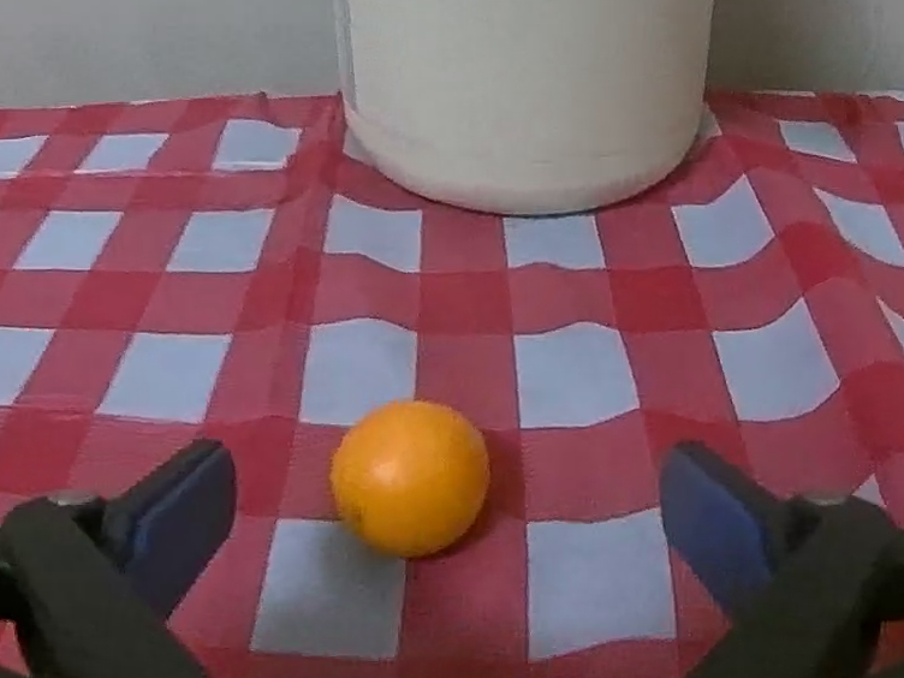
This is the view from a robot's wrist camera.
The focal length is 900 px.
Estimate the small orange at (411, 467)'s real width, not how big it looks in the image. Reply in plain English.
About 3.3 cm across.
